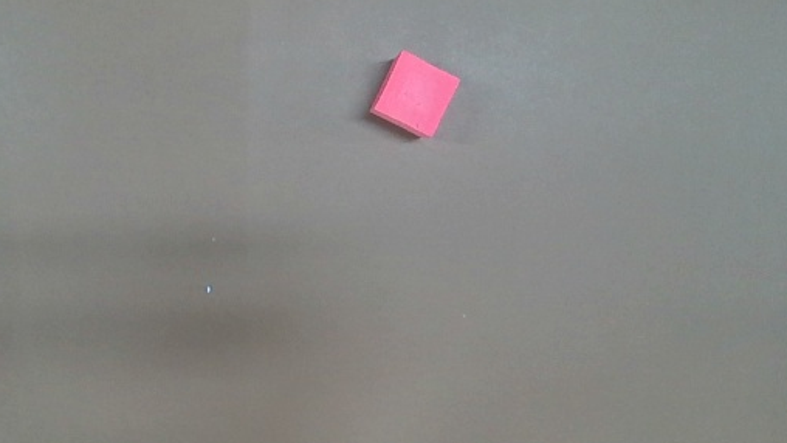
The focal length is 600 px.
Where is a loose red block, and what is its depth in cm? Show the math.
Pixel: (415, 93)
Edge pixels: (399, 127), (429, 64)
Apparent span = √((429 − 399)² + (127 − 64)²) = 70 px
Physical span ≈ 6.3 cm
Depth = focal length × physical span / apparent span = 600 × 6.3 / 70 = 54.0 cm
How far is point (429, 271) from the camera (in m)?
0.64
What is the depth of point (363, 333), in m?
0.65
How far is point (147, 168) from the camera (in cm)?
62.5
